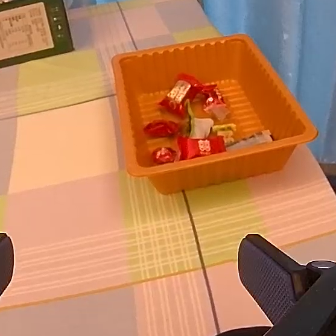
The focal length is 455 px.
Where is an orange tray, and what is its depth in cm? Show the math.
Pixel: (271, 77)
Opposite edges: (119, 128), (293, 97)
Size in pixels = √((293 − 119)² + (128 − 97)²) = 177 px
Real size ≈ 21.8 cm
Depth = focal length × real size ÷ size in pixels = 455 × 21.8 ÷ 177 = 56.0 cm
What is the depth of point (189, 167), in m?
0.467
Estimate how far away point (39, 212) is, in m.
0.538
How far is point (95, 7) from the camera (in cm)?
101.3
